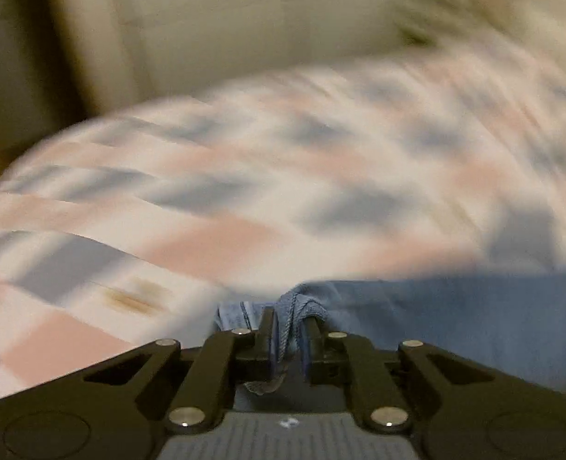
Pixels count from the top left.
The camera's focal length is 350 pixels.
Q: Is point (386, 103) or is point (158, 382) the farther one from the camera?
A: point (386, 103)
Q: Report the point-to-point distance between point (48, 34) and point (191, 365). Give it in meters. A rough figure will do.
A: 2.9m
Q: When you look at this picture and think about how far things are from the camera, which would you say is nearer, point (191, 365) or point (41, 74)?
A: point (191, 365)
Q: Please give distance of point (41, 74) from point (321, 8). Give it in meters. A rough figure will do.
A: 2.1m
Q: How far into the scene is point (48, 34), counting from the camera, in meters? A rough figure will do.
A: 1.8m
Q: What depth would a depth sensor at the camera report for point (321, 8), in meters? A rough figure will do.
A: 1.6m
Q: what is distance of point (34, 7) to the camera
Give it in meters. A rough figure will do.
A: 1.7m
Q: Find the distance between point (158, 382) and point (386, 103). Give it in meters. A rough figure will do.
A: 0.9m
